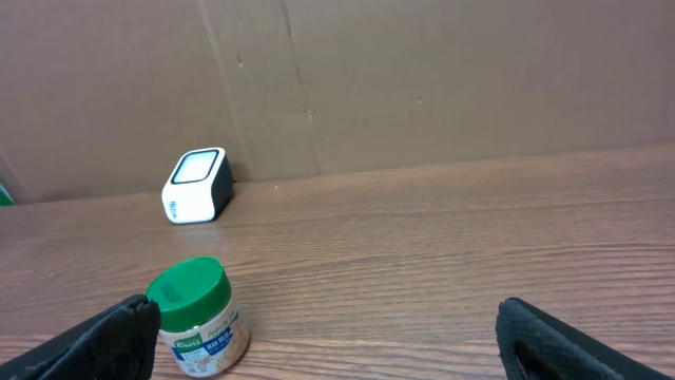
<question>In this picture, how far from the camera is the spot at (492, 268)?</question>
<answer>Its depth is about 35.6 centimetres.</answer>
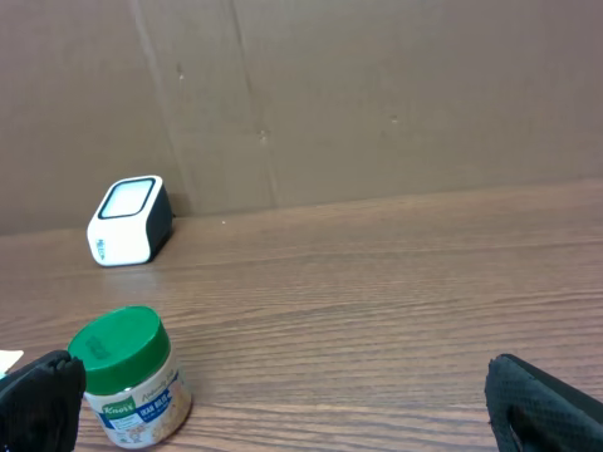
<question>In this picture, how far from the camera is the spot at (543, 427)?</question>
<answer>Its depth is about 7.8 centimetres.</answer>
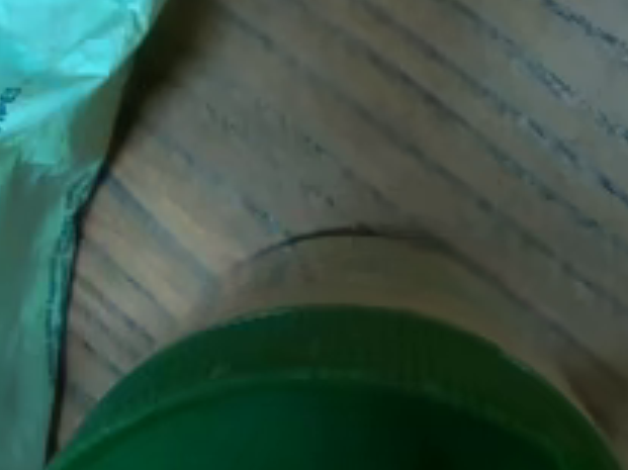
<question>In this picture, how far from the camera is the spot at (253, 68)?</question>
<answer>Its depth is about 16.0 centimetres.</answer>
